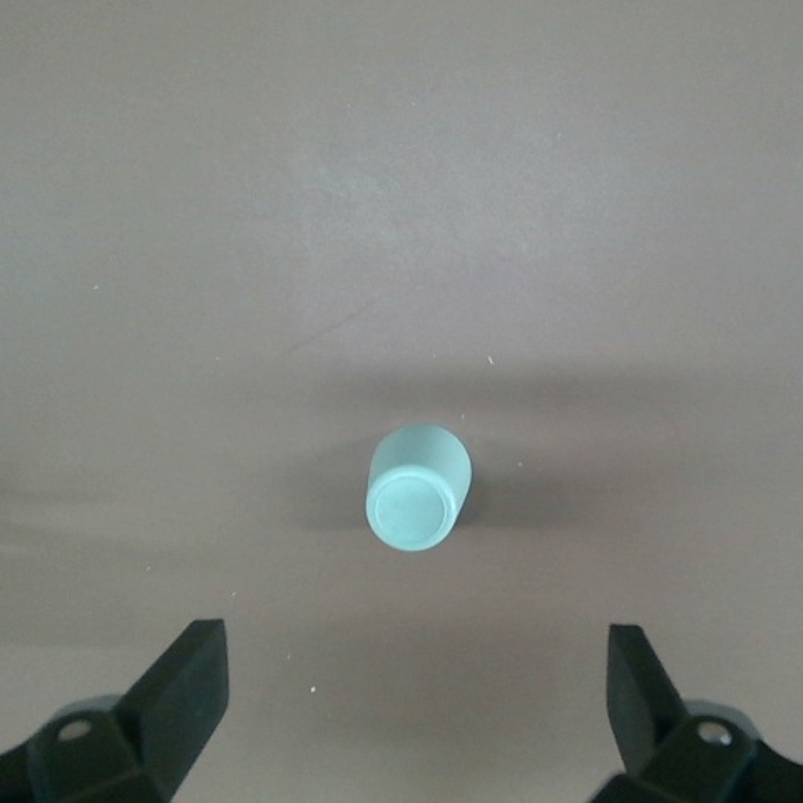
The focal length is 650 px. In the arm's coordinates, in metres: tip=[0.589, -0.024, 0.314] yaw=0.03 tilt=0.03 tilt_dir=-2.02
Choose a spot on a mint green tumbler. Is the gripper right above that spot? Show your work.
Mint green tumbler: at (420, 464)
Spot straight below the gripper: (454, 423)
Offset right in the image ≈ -0.020 m
Offset up in the image ≈ -0.013 m
Image right, in the arm's axes = (cos(yaw), sin(yaw)) = (cos(0.03), sin(0.03)) = (1.000, 0.030)
Image up, in the arm's axes = (-sin(yaw), cos(yaw)) = (-0.030, 1.000)
Move = offset right × image right + offset up × image up = -0.020 × (1.000, 0.030) + (-0.013) × (-0.030, 1.000) = (-0.020, -0.014) m
Target = tip + move = (0.589, -0.024) + (-0.020, -0.014) = (0.569, -0.038) m
Length of the move = √((-0.020)² + (-0.014)²) = 0.024 m
Lined up (within 0.02 m)? 0.024 ≥ 0.02, so no
